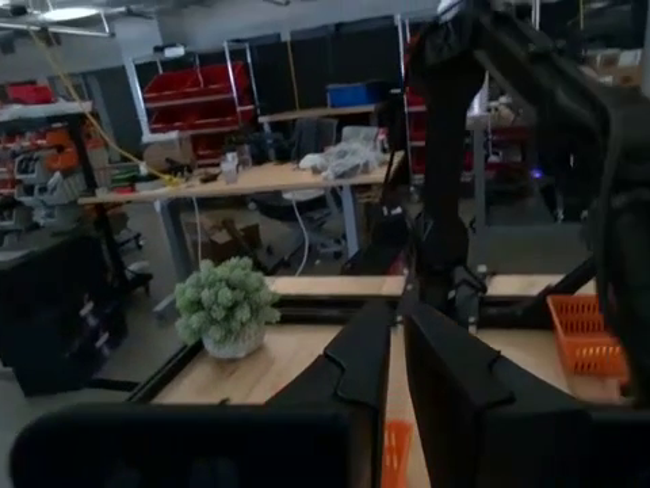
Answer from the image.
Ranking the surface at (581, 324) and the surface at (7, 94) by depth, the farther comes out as the surface at (7, 94).
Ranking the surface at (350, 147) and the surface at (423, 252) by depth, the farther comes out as the surface at (350, 147).
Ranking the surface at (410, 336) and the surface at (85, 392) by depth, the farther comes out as the surface at (85, 392).
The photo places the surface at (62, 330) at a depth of seven feet.
